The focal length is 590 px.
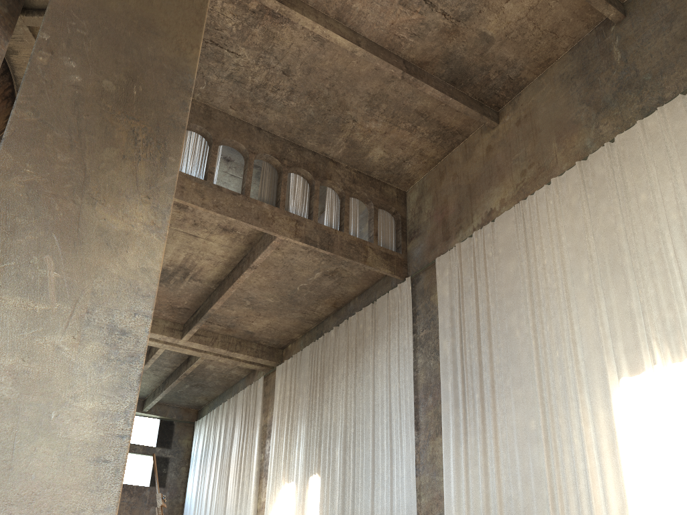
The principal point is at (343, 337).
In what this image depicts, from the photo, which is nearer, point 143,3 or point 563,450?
point 143,3

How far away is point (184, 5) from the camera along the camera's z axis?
4.89 m

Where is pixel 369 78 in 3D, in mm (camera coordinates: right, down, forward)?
(557, -5580, 12725)

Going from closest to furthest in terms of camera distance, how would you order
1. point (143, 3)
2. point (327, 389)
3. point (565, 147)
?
point (143, 3)
point (565, 147)
point (327, 389)

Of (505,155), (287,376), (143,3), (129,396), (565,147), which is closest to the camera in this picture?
(129,396)

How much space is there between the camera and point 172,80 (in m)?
4.56

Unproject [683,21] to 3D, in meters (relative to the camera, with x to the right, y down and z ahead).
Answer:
(5.61, -5.21, 9.71)

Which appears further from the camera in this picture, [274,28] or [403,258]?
[403,258]

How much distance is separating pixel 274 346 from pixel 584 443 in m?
13.2

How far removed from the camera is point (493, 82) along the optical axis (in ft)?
41.8

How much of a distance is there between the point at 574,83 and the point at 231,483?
55.7 feet

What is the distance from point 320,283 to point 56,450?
13.4m

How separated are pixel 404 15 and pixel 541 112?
340 cm

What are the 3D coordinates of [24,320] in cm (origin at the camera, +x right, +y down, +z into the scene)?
(-185, -10, 341)

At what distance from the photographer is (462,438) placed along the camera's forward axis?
11.6 meters

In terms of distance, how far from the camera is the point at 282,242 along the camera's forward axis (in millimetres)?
14678

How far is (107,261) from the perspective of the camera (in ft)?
12.4

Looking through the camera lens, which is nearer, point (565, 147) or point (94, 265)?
point (94, 265)

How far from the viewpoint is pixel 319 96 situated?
43.4 ft

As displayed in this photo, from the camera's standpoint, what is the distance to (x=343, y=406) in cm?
1587

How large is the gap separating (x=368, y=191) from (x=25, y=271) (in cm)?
1262

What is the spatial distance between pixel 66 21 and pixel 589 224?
865 cm

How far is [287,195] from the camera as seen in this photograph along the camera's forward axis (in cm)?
1433
